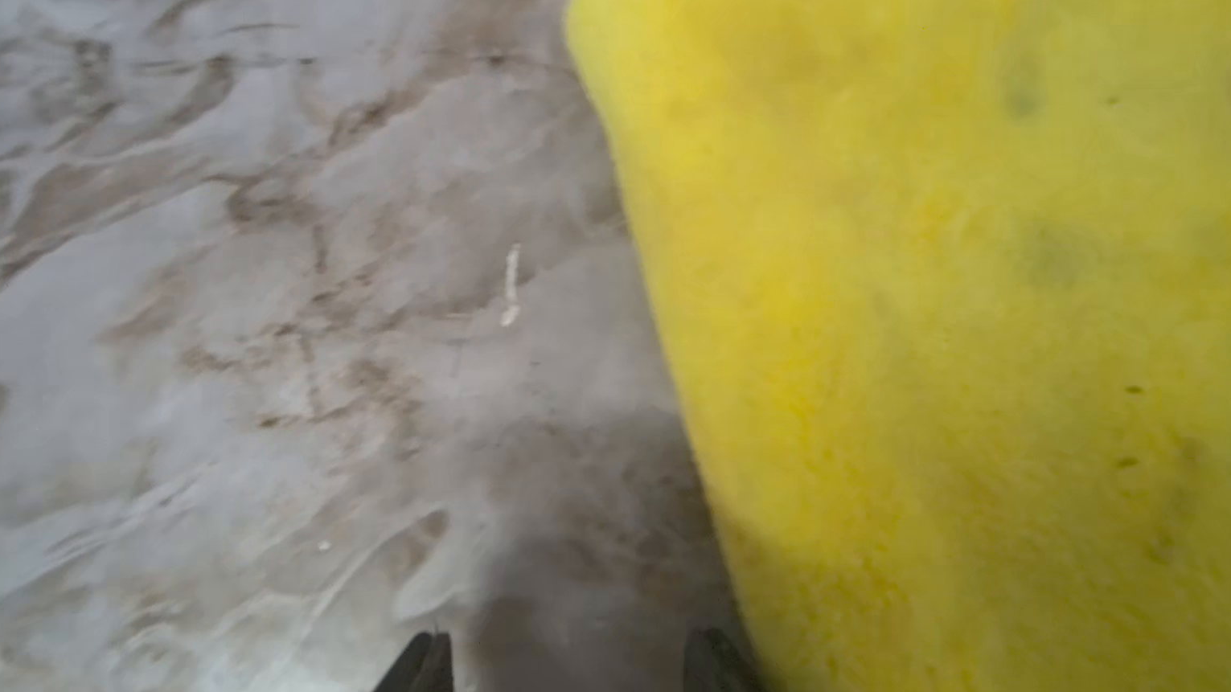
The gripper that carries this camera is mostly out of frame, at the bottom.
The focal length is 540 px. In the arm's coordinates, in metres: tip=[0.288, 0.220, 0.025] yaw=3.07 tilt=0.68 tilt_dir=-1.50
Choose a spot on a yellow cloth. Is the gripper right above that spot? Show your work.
Yellow cloth: at (977, 106)
Where the gripper would land: (580, 640)
Error right in the image ≈ 0.080 m
Error up in the image ≈ 0.096 m
Image right, in the arm's axes = (cos(yaw), sin(yaw)) = (cos(3.07), sin(3.07)) = (-0.997, 0.072)
Image up, in the arm's axes = (-sin(yaw), cos(yaw)) = (-0.072, -0.997)
Move = error right × image right + error up × image up = 0.080 × (-0.997, 0.072) + 0.096 × (-0.072, -0.997) = (-0.087, -0.090) m
New position = tip + move = (0.288, 0.220) + (-0.087, -0.090) = (0.201, 0.130) m
Distance to move = √((-0.087)² + (-0.090)²) = 0.125 m
Lined up (within 0.02 m)? 0.125 ≥ 0.02, so no
